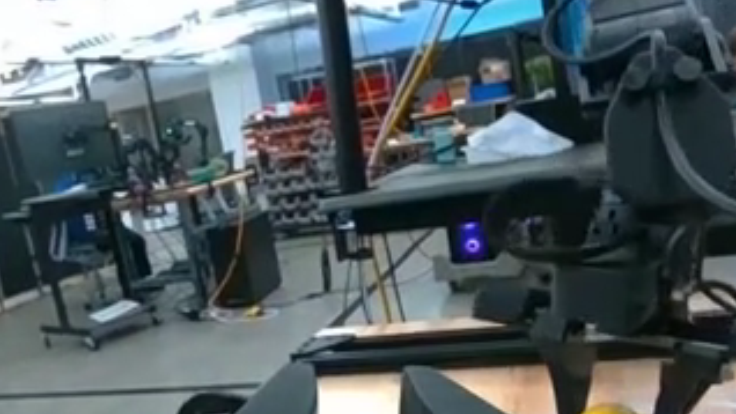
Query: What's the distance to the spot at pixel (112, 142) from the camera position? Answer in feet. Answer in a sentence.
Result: The spot at pixel (112, 142) sits about 15.6 ft away.
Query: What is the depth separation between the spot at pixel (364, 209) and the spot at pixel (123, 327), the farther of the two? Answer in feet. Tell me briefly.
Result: Close to 11.0 ft.
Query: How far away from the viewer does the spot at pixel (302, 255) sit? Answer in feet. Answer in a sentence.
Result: The camera is 18.2 ft from the spot at pixel (302, 255).
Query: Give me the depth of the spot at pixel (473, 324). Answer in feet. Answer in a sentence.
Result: That's 2.8 ft.
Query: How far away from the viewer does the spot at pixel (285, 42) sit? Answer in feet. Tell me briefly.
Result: About 17.4 ft.
